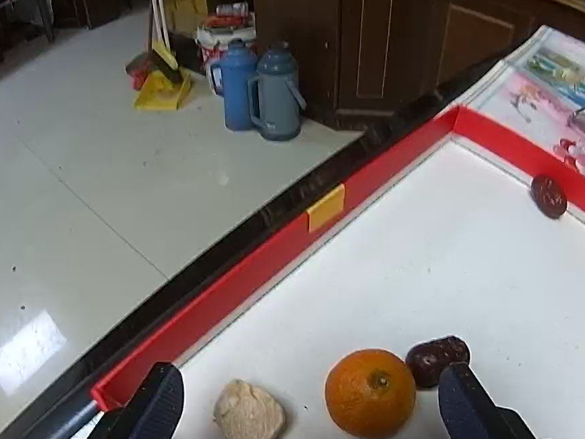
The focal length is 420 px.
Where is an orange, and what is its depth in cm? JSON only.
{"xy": [370, 392], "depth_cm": 12.9}
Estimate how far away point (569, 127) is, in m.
0.31
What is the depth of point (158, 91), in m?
1.77
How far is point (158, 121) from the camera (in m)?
1.70
